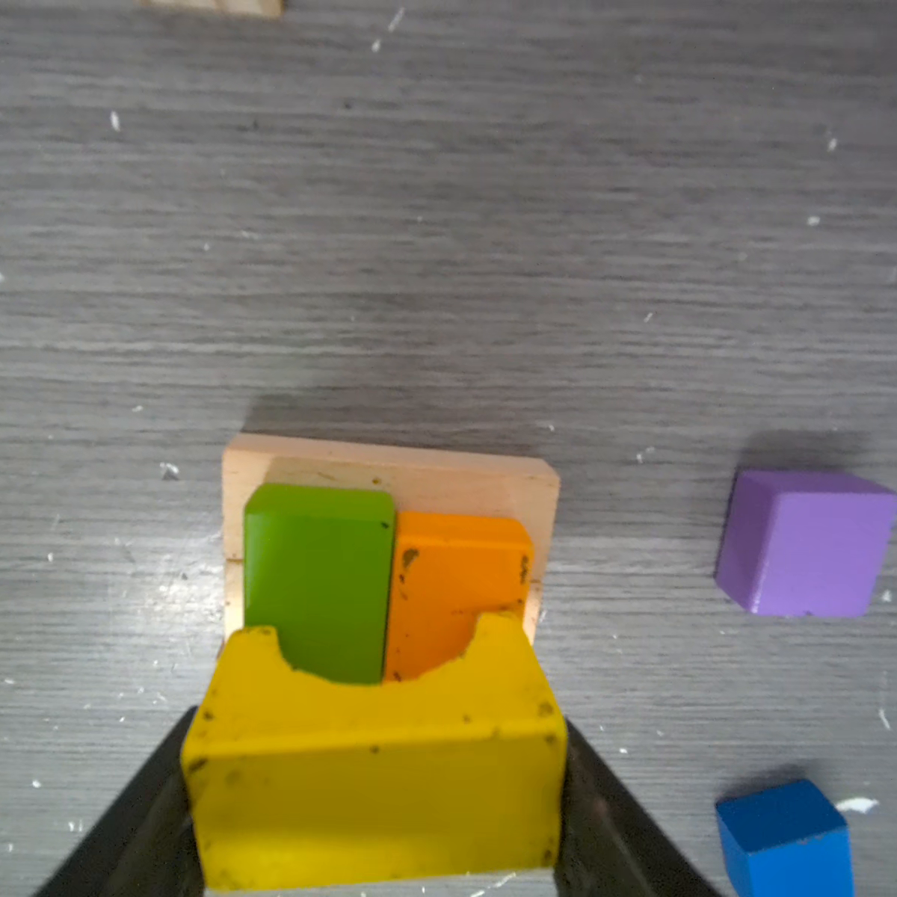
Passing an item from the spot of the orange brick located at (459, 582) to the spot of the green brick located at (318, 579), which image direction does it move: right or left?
left
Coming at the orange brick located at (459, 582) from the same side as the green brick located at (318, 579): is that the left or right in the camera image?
left
